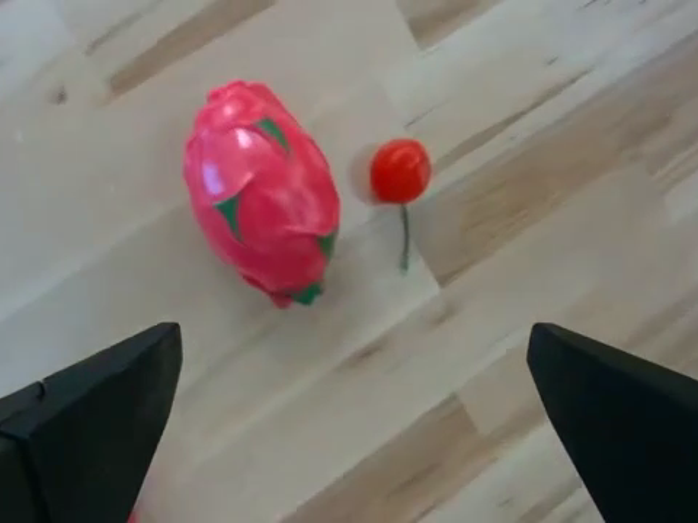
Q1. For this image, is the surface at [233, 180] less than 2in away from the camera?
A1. No

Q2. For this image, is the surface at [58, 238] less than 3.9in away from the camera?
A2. No

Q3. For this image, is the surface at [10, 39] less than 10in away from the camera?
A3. Yes

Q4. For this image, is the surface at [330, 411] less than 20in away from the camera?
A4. Yes

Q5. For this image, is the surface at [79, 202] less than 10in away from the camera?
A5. Yes

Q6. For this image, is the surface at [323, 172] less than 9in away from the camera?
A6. Yes

